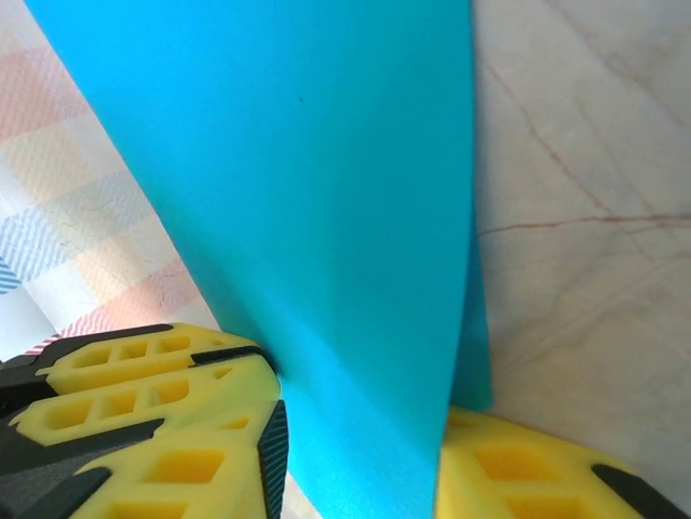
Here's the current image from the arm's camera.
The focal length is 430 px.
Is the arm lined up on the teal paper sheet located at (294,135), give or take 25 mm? no
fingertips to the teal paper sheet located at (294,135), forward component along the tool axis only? 0.2 in
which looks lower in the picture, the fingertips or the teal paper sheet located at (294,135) the fingertips
